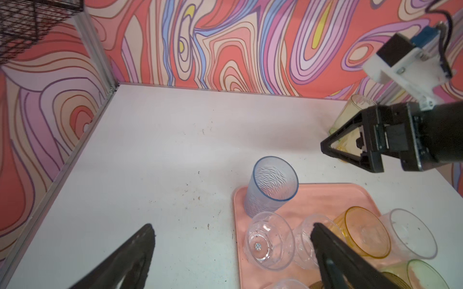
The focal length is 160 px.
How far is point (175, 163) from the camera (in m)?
0.43
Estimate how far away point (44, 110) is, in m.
0.38
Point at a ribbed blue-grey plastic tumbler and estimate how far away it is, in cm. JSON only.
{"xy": [280, 182], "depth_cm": 33.5}
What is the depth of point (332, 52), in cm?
62.2
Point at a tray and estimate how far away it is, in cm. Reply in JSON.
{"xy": [325, 199], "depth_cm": 42.8}
